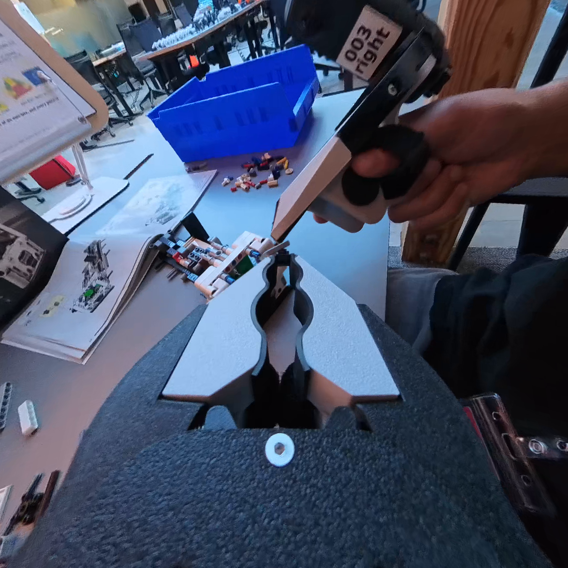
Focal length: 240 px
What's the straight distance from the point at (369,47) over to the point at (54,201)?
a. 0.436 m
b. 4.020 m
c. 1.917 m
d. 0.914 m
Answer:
b. 4.020 m
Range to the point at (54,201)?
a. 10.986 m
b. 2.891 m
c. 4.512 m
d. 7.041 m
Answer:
b. 2.891 m
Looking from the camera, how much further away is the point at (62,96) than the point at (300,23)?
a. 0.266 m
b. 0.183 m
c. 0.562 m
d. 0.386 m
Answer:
a. 0.266 m
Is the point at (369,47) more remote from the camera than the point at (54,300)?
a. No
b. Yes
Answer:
a. No
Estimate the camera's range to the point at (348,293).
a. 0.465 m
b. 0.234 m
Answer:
b. 0.234 m
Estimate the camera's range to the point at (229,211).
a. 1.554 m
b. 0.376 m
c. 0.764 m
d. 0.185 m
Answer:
b. 0.376 m
